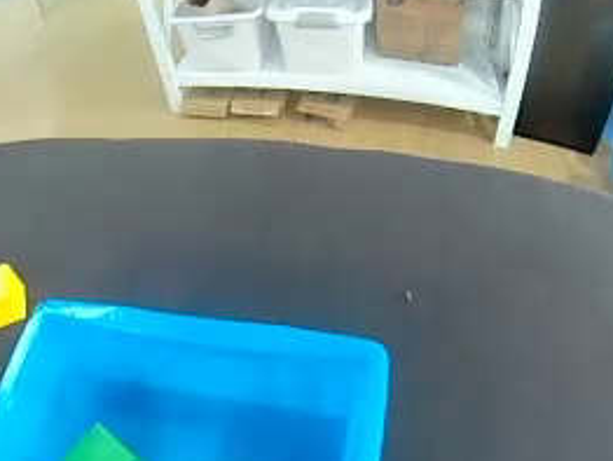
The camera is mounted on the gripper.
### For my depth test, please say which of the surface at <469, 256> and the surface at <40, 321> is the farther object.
surface at <469, 256>

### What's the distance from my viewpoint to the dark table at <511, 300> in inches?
11.8

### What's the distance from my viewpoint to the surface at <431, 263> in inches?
12.6

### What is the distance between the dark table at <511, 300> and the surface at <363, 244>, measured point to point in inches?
4.1

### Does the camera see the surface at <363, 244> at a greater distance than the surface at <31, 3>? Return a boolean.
false

